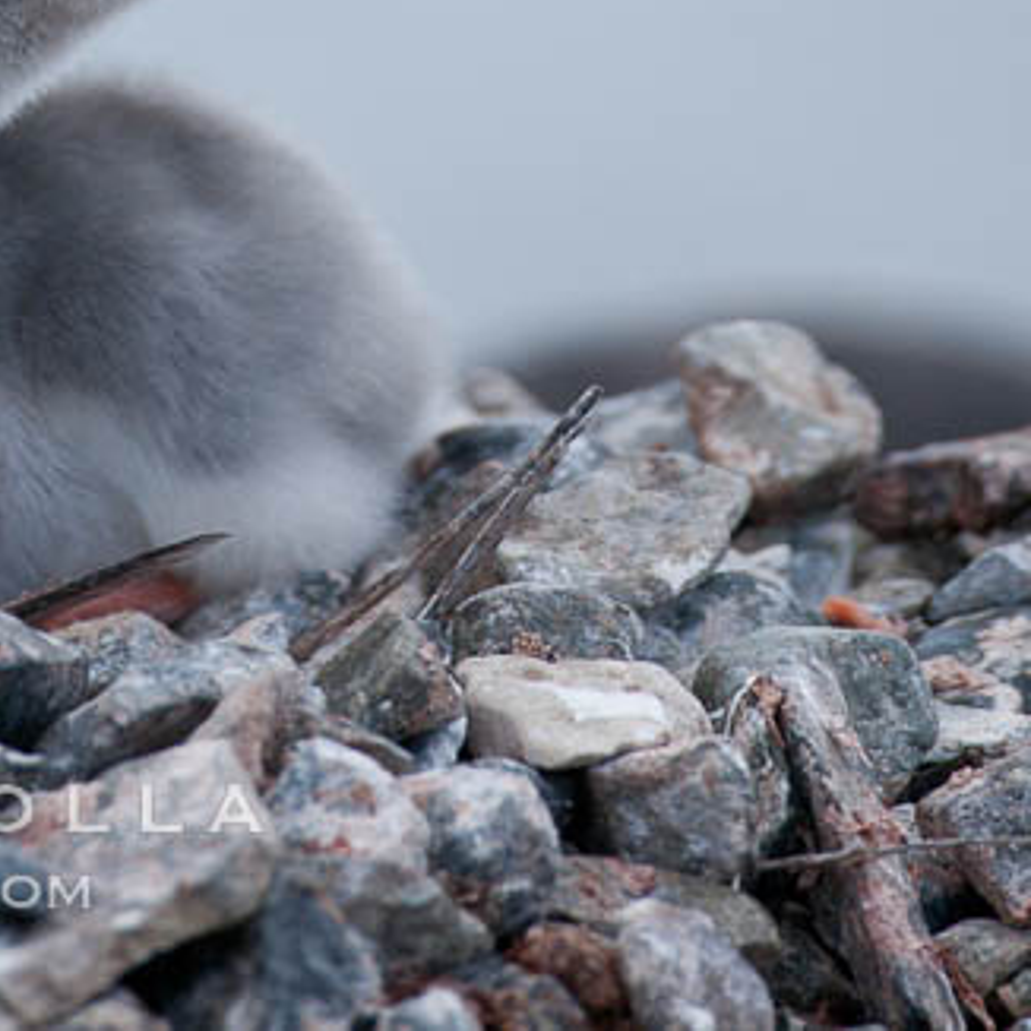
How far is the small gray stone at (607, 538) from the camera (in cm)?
443.1
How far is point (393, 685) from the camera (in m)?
4.312
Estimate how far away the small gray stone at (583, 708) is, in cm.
430.9
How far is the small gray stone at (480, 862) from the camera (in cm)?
427.1
